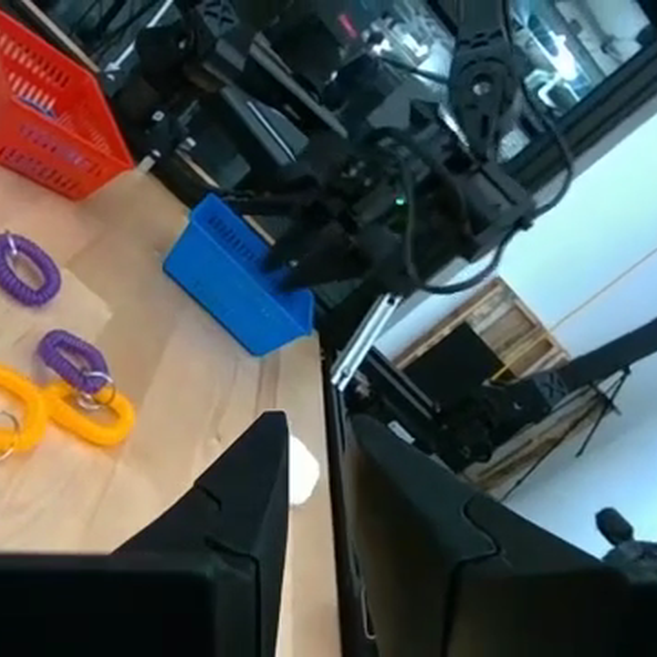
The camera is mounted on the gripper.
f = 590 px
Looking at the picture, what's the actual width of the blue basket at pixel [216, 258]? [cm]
8.4 centimetres.
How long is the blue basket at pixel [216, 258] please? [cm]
16.1 centimetres.
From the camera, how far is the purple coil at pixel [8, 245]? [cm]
40.0 centimetres.
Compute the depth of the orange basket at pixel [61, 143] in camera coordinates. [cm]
49.1 centimetres.
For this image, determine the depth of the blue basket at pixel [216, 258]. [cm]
59.8 centimetres.
